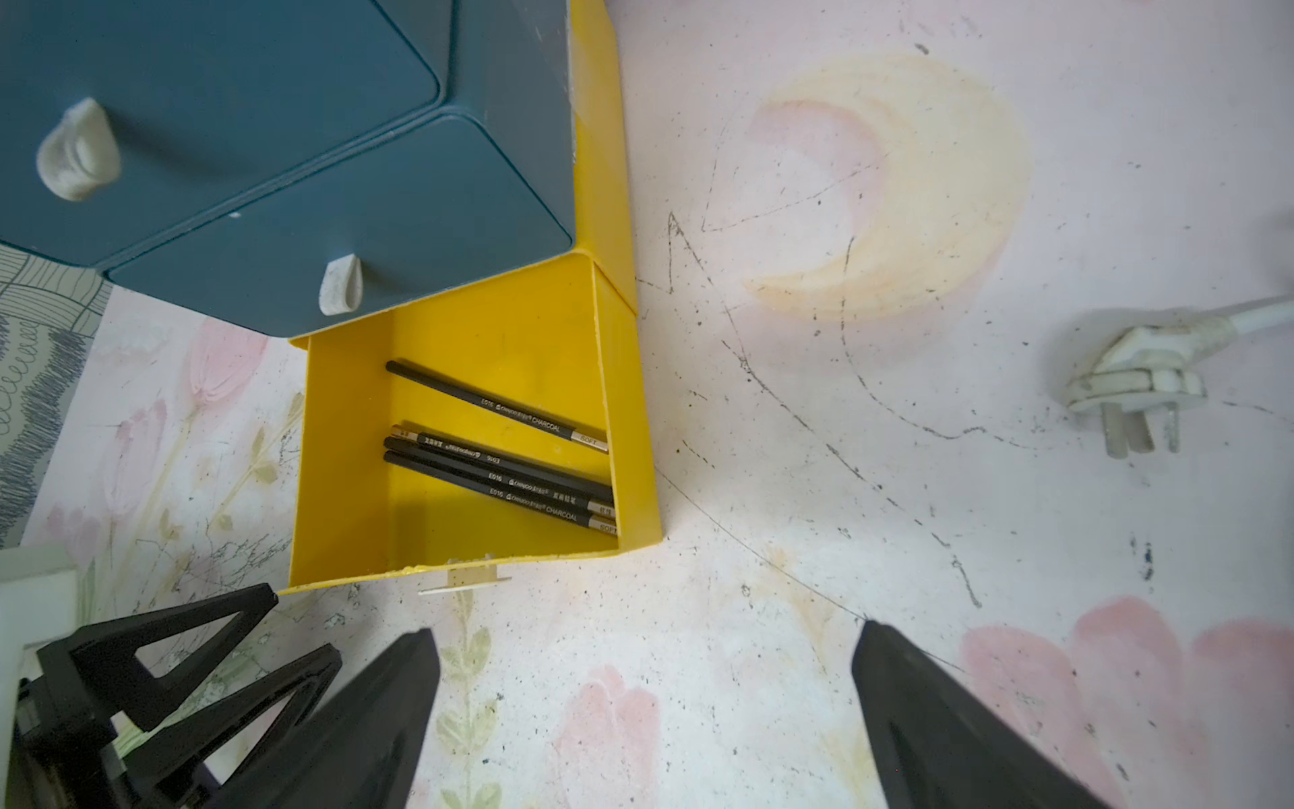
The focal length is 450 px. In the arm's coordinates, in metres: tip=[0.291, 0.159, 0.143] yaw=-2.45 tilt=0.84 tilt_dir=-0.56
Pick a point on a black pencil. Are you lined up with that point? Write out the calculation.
Black pencil: pixel (555, 510)
Going straight down, the gripper lands at: (736, 603)
Gap right in the picture ~ -0.095 m
Gap up in the picture ~ 0.041 m
Picture right, in the arm's axes = (cos(yaw), sin(yaw)) = (cos(-2.45), sin(-2.45)) = (-0.770, -0.638)
Picture up, in the arm's axes = (-sin(yaw), cos(yaw)) = (0.638, -0.770)
Move = gap right * picture right + gap up * picture up = -0.095 * (-0.770, -0.638) + 0.041 * (0.638, -0.770) = (0.099, 0.029) m
Goal = tip + move = (0.291, 0.159) + (0.099, 0.029) = (0.390, 0.188) m
Length of the move = sqrt(0.099**2 + 0.029**2) = 0.103 m
Lined up (within 0.02 m)? 0.103 >= 0.02, so no
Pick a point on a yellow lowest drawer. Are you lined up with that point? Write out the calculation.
Yellow lowest drawer: pixel (532, 335)
Going straight down, the gripper lands at: (736, 603)
Gap right in the picture ~ -0.115 m
Gap up in the picture ~ 0.140 m
Picture right, in the arm's axes = (cos(yaw), sin(yaw)) = (cos(-2.45), sin(-2.45)) = (-0.770, -0.638)
Picture up, in the arm's axes = (-sin(yaw), cos(yaw)) = (0.638, -0.770)
Move = gap right * picture right + gap up * picture up = -0.115 * (-0.770, -0.638) + 0.140 * (0.638, -0.770) = (0.178, -0.034) m
Goal = tip + move = (0.291, 0.159) + (0.178, -0.034) = (0.469, 0.125) m
Length of the move = sqrt(0.178**2 + (-0.034)**2) = 0.181 m
Lined up (within 0.02 m)? 0.181 >= 0.02, so no
